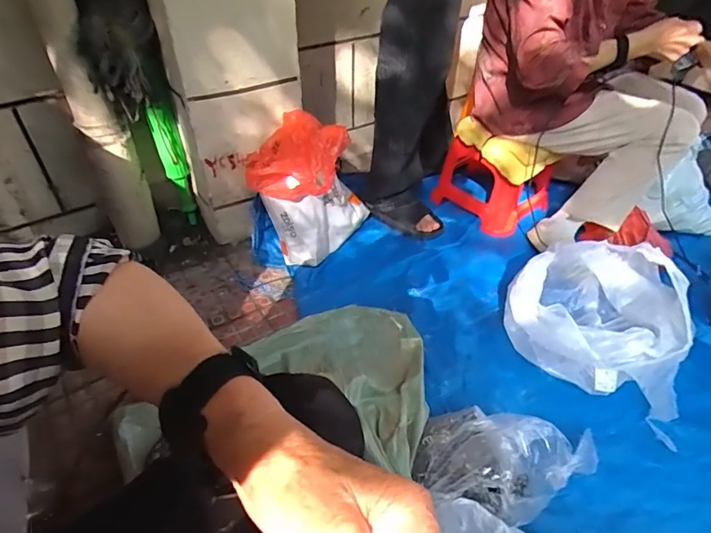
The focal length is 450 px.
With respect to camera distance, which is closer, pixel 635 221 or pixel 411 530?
pixel 411 530

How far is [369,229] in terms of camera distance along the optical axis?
4.363 ft

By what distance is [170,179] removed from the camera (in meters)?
1.228

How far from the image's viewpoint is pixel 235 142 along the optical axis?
1162 mm

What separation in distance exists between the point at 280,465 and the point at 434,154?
4.297 feet

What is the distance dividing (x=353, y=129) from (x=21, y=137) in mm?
960

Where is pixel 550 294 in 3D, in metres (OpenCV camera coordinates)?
(0.489, 0.071, 1.139)

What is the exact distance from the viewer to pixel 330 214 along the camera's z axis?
1.206m

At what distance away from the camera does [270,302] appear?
1.142 m

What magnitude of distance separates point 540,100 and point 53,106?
1.161 m

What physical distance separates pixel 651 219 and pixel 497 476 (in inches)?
40.44

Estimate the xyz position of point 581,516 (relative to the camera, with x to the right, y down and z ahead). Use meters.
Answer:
(0.389, 0.431, 0.781)

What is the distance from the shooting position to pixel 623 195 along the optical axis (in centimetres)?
119.5

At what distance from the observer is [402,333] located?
100.6 cm

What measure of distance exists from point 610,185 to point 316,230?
77.0 cm

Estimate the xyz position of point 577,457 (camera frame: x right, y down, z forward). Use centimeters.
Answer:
(36.3, 31.3, 74.3)

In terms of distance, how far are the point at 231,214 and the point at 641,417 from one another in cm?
106.6

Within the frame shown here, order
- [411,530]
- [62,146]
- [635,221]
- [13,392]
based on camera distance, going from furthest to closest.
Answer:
1. [635,221]
2. [62,146]
3. [13,392]
4. [411,530]

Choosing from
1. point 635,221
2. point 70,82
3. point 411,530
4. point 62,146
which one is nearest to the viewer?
point 411,530

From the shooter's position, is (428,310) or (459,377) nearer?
(459,377)

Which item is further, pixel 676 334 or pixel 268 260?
pixel 268 260

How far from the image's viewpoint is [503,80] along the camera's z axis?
115.3 cm

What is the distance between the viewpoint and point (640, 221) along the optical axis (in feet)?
4.098
